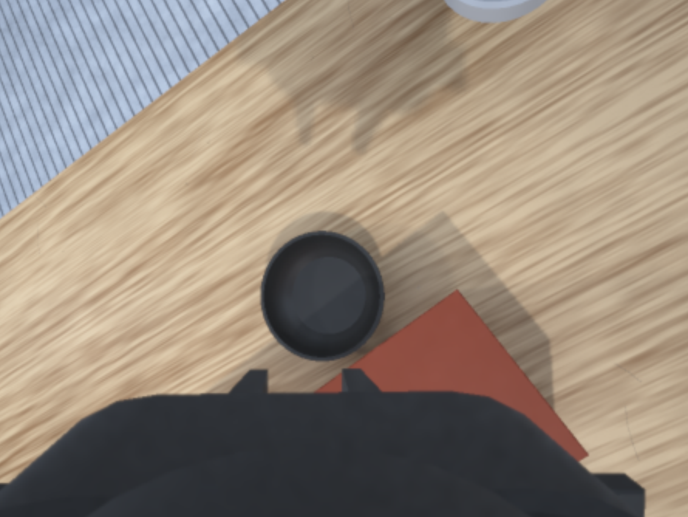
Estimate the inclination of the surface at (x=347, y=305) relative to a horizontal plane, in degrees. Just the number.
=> 0
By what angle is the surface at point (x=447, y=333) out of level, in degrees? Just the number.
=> 0
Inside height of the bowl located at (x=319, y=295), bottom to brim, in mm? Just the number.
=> 21
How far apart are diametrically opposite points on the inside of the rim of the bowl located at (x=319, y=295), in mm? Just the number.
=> 85
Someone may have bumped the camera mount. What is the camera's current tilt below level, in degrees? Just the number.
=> 75
